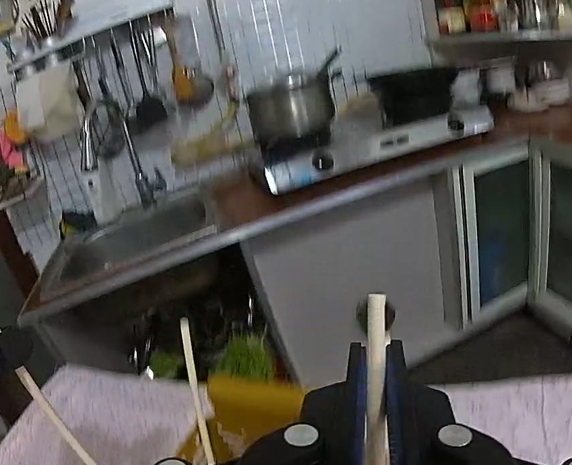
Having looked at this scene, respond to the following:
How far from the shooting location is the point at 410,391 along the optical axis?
91mm

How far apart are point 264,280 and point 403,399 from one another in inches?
39.18

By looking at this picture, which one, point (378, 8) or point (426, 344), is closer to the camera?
point (426, 344)

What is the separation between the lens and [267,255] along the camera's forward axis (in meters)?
1.06

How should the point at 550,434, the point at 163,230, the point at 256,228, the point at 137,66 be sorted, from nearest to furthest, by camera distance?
the point at 550,434 < the point at 256,228 < the point at 163,230 < the point at 137,66

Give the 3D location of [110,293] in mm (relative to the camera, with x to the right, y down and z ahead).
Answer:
(-461, 149, 1004)

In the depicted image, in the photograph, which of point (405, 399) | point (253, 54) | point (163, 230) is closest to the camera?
point (405, 399)

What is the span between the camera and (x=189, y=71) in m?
1.29

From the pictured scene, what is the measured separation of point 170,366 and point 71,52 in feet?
3.49

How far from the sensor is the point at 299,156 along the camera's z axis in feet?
3.42

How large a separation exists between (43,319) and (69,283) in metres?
0.12

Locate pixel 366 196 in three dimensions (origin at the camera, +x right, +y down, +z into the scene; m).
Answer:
(0.214, -0.098, 1.107)

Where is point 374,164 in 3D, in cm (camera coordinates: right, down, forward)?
(23.7, -18.8, 111.1)

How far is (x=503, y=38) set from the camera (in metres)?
1.24

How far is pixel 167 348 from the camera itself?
1.33 meters

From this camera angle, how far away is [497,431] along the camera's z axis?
1.076 ft

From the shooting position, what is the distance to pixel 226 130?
1437mm

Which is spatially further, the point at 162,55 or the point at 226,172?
the point at 226,172

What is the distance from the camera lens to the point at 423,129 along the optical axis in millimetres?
1089

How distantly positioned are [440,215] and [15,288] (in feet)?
5.26

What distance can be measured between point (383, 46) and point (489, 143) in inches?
26.04

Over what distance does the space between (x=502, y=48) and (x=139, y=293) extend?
164.9cm

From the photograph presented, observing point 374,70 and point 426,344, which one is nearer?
point 426,344
